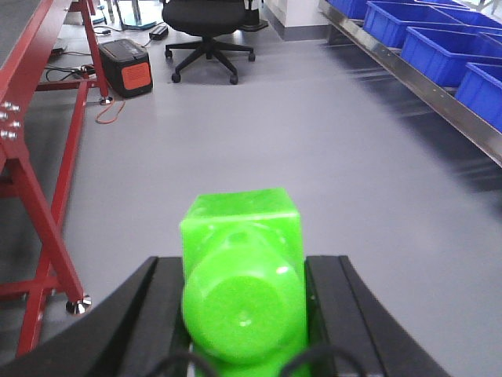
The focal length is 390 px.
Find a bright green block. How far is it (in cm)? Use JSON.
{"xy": [245, 312], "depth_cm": 8.5}
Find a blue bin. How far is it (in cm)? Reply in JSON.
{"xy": [480, 89], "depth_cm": 157.1}
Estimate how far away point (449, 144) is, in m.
2.053
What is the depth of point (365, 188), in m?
1.782
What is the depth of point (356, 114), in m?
2.267
